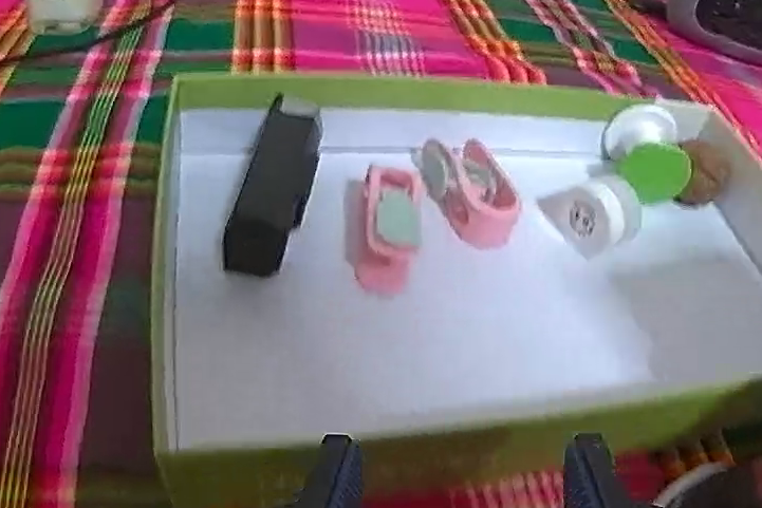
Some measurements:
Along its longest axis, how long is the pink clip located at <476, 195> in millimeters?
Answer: 45
